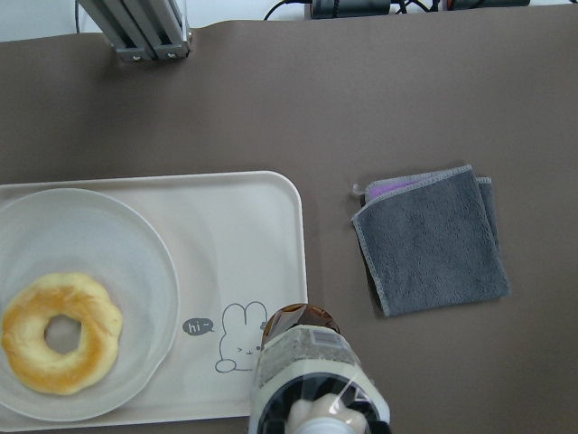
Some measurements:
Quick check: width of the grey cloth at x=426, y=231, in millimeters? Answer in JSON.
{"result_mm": 130}

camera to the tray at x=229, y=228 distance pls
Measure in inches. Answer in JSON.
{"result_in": 15.8}

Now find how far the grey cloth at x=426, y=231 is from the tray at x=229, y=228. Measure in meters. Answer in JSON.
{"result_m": 0.188}

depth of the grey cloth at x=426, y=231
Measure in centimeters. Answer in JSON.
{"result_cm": 39.8}

